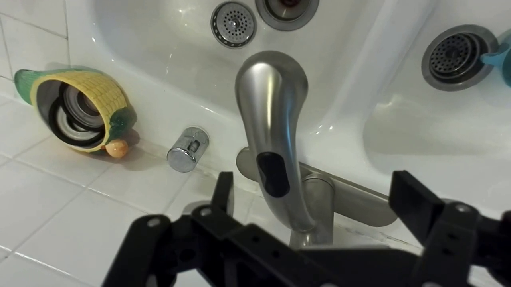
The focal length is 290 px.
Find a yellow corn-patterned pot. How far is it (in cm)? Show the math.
Position in the image: (40, 84)
Edges: (67, 144), (80, 68)
Apparent size = sqrt((80 - 67)**2 + (144 - 68)**2) = 77 px
Physical size ~ 11.6 cm
Depth = focal length * physical size / apparent size = 290 * 11.6 / 77 = 43.7 cm
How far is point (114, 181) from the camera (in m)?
0.430
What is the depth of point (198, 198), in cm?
44.3
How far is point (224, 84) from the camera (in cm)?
49.7
